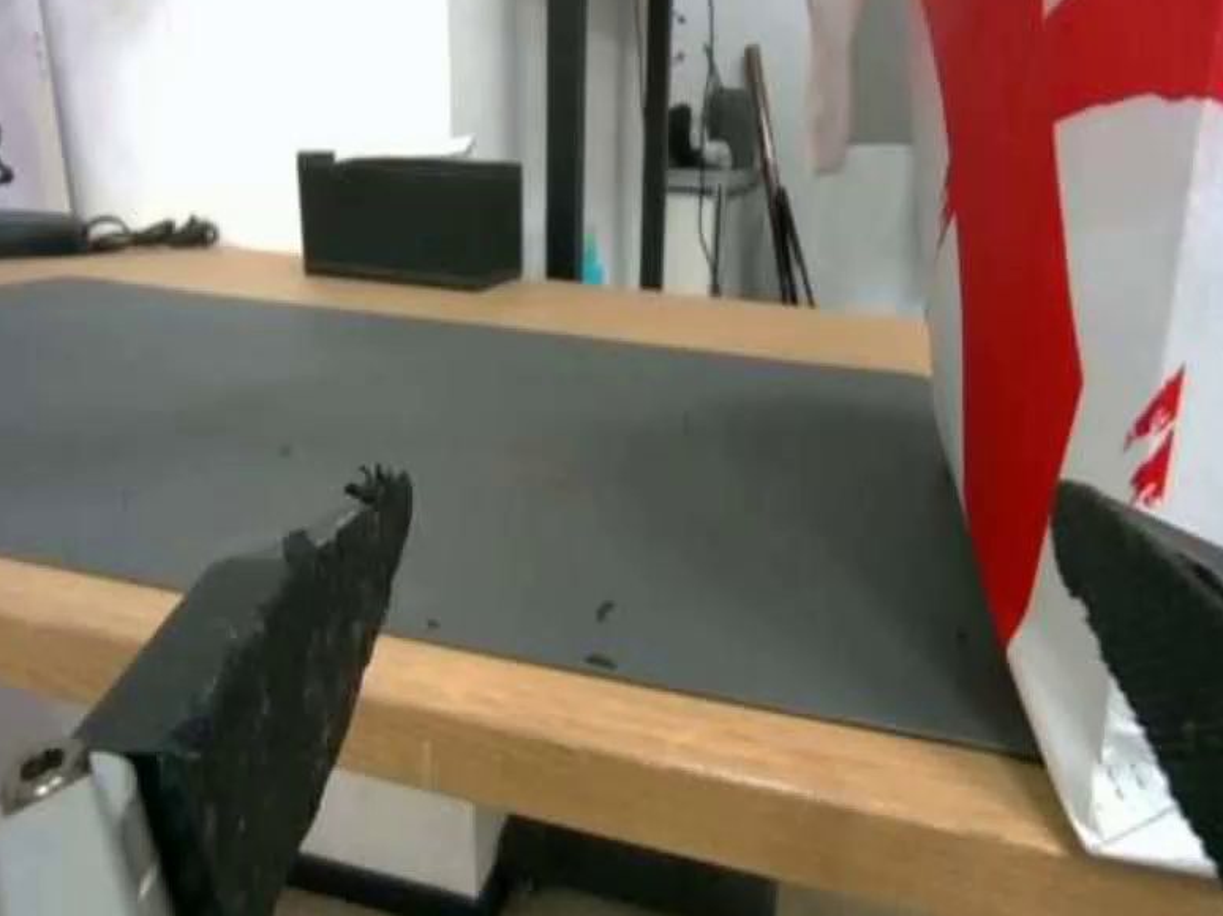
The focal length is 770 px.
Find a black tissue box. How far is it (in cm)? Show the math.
Location: (392, 220)
Opposite edges: (300, 215), (520, 227)
Size in pixels = sqrt((520 - 300)^2 + (227 - 215)^2) = 220 px
True size: about 22.6 cm
Distance from the camera = focal length * true size / size in pixels = 770 * 22.6 / 220 = 79.1 cm
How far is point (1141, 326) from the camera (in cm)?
17.1
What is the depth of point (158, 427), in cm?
41.7
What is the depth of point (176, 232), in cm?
91.6
